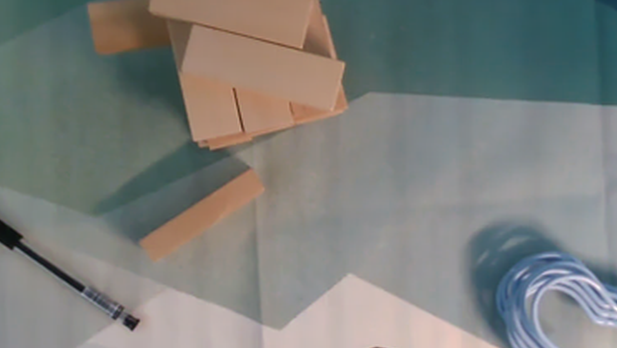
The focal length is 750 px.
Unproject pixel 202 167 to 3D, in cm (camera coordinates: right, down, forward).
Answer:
(-6.3, -0.4, 44.2)

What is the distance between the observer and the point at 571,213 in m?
0.457

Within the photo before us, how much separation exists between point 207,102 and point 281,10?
0.058 meters

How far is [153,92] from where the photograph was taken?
43.9cm

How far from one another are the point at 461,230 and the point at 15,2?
0.295 m

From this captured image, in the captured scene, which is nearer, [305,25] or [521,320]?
[305,25]

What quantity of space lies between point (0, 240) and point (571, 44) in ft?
1.163

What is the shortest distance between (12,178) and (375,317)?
0.230 m

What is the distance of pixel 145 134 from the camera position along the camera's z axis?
440 mm

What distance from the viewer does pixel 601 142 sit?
0.457m

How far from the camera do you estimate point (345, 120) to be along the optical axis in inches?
17.61

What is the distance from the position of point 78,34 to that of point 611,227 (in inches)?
13.20

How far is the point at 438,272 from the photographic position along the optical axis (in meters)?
0.453

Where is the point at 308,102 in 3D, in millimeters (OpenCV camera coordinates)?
(0, -34, 358)

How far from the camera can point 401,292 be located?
45.2cm

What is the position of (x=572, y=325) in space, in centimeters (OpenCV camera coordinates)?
(15.7, 9.0, 45.9)

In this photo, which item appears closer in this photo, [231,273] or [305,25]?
[305,25]

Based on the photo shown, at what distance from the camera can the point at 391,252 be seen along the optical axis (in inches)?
17.76

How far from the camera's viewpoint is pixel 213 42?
354mm

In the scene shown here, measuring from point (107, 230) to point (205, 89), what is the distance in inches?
4.90
